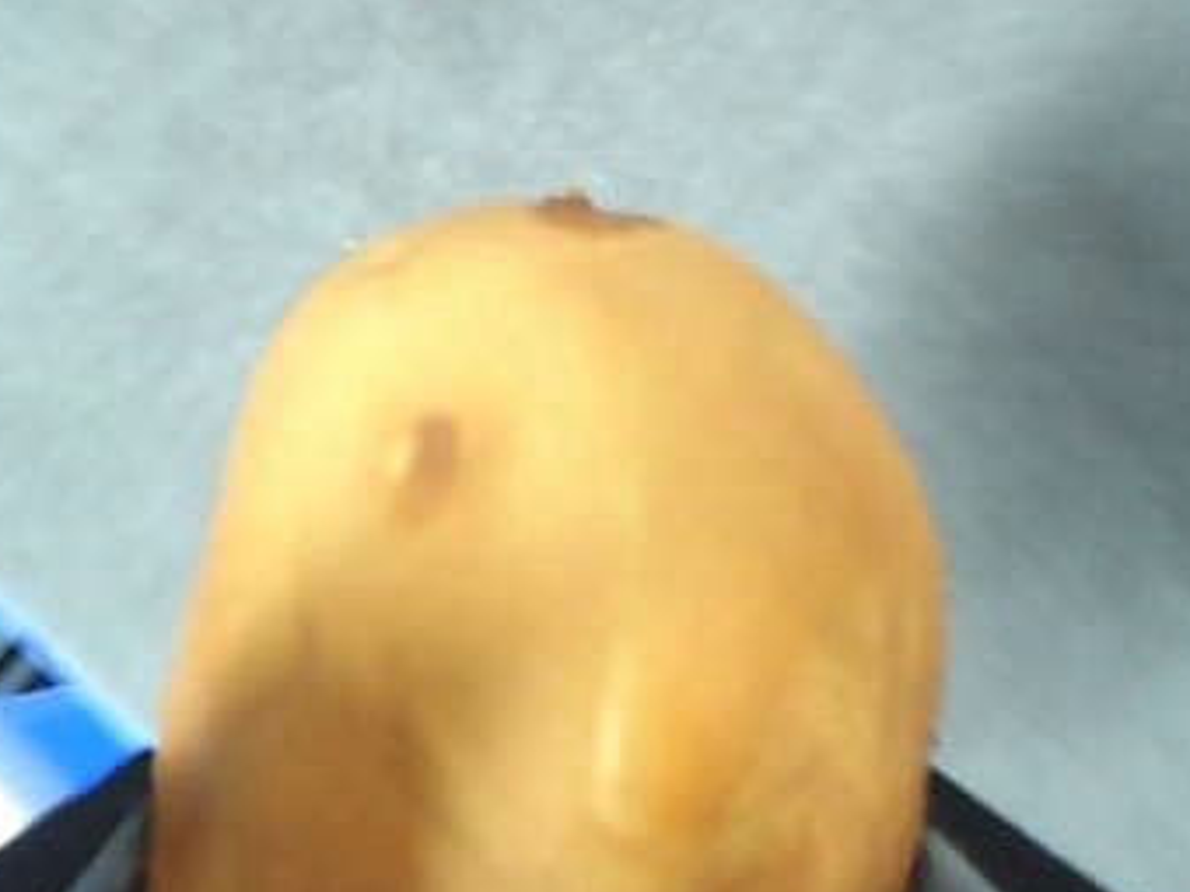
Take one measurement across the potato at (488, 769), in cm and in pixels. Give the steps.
Actual size ≈ 5.3 cm
Opposite edges: (161, 726), (917, 826)
Size in pixels = √((917 - 161)² + (826 - 726)²) = 763 px
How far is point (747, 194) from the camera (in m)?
0.252
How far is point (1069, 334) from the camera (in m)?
0.246
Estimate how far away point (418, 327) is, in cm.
10.4
